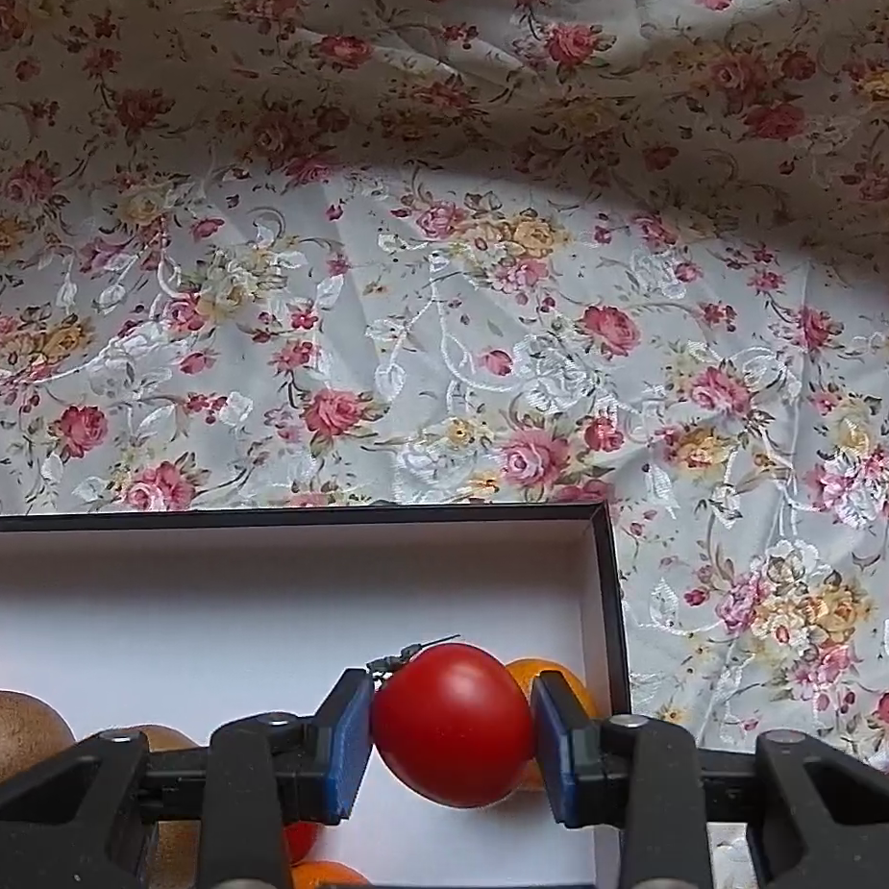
Along the image's horizontal, which way should someone push the red tomato at pixel (452, 725) to move it toward the kiwi, right or left? Left
Dragging a cursor across the photo from the left edge to the right edge, which would it pass first, the kiwi or the red tomato at pixel (452, 725)? The kiwi
Suppose both were swapped for identical balls at the same spots. Which ball would appear tinier, the red tomato at pixel (452, 725) or the kiwi? The kiwi
If the camera may only move in a straight line, which of the red tomato at pixel (452, 725) or the kiwi is the shorter trip to bump? The red tomato
